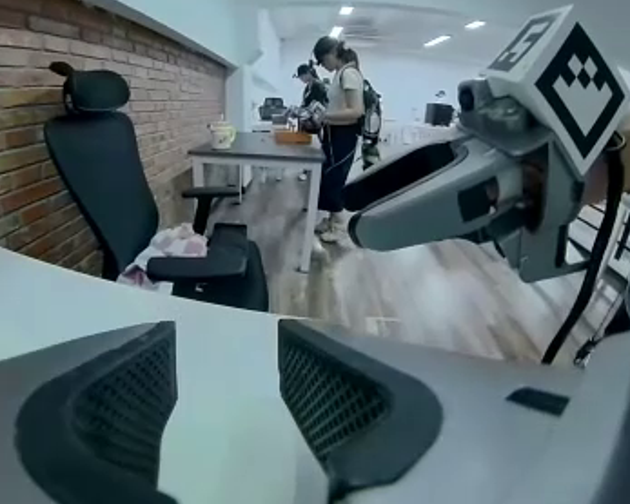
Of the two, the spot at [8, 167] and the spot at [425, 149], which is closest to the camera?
the spot at [425, 149]
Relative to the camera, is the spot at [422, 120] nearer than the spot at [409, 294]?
no
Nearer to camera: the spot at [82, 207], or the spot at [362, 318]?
the spot at [82, 207]
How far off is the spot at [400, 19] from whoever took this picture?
roughly 3.93 m
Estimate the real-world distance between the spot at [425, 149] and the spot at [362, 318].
roughly 1.41 m
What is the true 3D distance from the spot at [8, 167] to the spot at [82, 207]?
roughly 0.26 m
